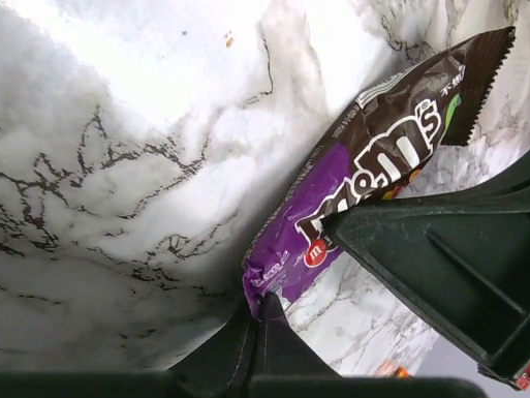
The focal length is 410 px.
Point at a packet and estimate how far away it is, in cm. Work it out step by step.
Position in the image: (386, 134)
Opposite edges: (244, 273), (513, 28)
Size in pixels = sqrt((513 - 244)**2 + (273 - 28)**2) = 364 px
Actual size ~ 12.2 cm
Depth = focal length * actual size / size in pixels = 410 * 12.2 / 364 = 13.7 cm
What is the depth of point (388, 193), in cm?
14.9
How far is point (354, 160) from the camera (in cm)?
13.2
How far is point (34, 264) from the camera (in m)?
0.080
